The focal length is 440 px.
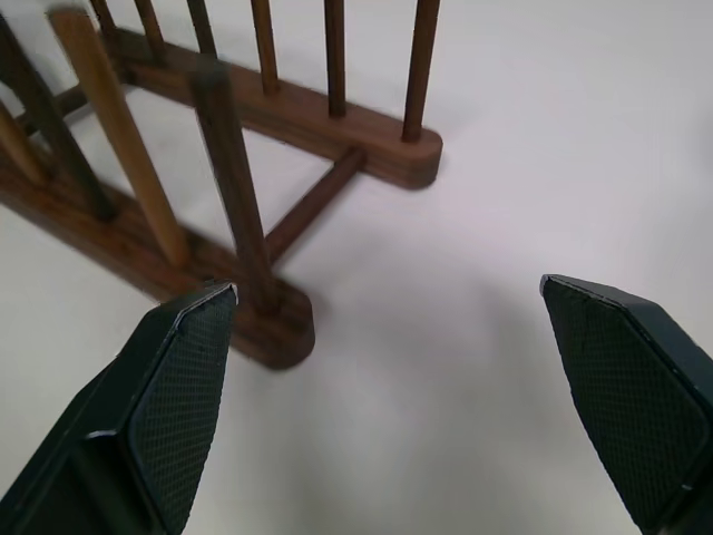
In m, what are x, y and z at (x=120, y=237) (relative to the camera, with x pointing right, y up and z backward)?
(-0.089, 0.011, -0.169)

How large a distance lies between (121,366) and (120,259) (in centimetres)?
11.2

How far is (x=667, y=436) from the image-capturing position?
6.3 centimetres

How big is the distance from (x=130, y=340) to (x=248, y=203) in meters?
0.052

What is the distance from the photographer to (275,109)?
21.0 cm

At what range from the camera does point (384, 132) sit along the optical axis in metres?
0.197

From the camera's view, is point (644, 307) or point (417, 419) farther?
point (417, 419)

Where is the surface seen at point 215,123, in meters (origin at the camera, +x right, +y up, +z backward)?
(-0.029, 0.031, -0.095)

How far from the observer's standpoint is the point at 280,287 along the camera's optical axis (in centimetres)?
15.3

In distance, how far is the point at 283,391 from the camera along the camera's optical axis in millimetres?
144

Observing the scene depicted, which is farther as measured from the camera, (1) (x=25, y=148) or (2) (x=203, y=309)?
(1) (x=25, y=148)

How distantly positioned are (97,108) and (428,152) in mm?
123

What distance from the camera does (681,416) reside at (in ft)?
0.200

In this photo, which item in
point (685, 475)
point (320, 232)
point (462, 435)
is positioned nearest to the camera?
point (685, 475)

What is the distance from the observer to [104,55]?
0.109m

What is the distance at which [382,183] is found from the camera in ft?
0.658

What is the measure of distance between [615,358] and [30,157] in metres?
0.215

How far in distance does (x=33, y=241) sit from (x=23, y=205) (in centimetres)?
1.5

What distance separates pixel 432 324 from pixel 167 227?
3.84 inches

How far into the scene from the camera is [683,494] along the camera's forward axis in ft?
0.199

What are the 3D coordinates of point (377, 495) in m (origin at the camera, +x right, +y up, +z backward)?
(0.008, -0.066, -0.126)

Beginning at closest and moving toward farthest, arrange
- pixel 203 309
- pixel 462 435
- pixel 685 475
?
pixel 685 475 < pixel 203 309 < pixel 462 435
